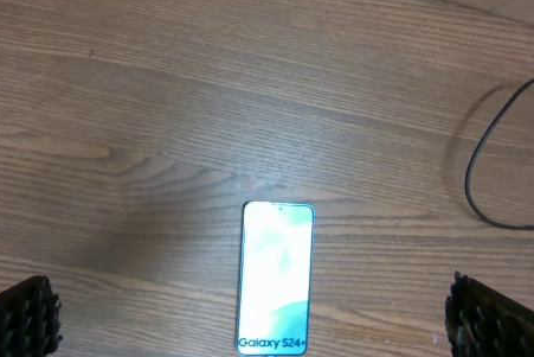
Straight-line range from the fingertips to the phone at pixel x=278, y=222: three hundred twelve millimetres.
